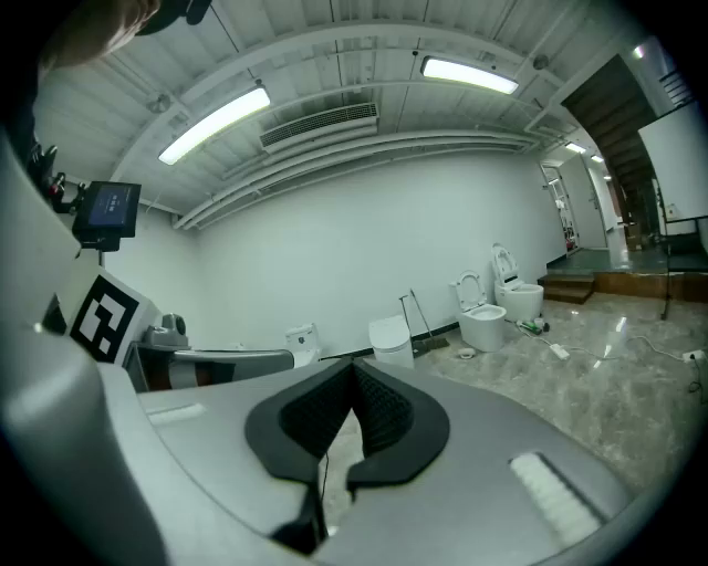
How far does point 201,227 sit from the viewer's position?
200.7 centimetres

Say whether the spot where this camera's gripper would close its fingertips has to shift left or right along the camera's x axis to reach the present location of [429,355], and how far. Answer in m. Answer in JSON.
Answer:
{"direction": "right", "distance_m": 0.852}

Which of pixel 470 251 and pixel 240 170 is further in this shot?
pixel 470 251

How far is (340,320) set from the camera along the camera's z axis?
2.09m

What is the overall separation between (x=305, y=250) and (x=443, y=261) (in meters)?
1.79

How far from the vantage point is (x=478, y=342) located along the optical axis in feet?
4.62

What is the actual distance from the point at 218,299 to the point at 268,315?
87.4 centimetres

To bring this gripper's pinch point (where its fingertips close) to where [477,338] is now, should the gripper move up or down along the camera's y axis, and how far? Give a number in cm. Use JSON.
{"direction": "down", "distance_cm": 58.6}

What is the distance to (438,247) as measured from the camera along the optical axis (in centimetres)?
206.0

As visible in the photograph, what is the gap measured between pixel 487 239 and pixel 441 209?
0.83 meters

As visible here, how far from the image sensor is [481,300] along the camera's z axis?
1.60 m

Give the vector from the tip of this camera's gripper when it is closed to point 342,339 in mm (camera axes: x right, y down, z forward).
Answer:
(-151, 786, 1994)

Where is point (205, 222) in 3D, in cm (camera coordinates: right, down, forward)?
(-229.1, -81.5, 200.6)

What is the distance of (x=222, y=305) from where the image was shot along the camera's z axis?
6.813 ft

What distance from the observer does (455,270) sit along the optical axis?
2064 millimetres

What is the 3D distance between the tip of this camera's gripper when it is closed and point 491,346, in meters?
1.91

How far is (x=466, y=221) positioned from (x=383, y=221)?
1.21 metres

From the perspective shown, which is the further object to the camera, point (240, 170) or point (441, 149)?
point (441, 149)

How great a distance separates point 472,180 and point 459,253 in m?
1.20

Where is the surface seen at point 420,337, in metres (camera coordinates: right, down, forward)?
(0.883, 0.825, 2.067)

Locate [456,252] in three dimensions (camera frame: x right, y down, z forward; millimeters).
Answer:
(1380, -314, 2058)

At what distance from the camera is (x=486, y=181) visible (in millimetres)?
2029

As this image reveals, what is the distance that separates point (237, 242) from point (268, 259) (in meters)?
0.57

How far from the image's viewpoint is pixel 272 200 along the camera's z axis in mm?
2061
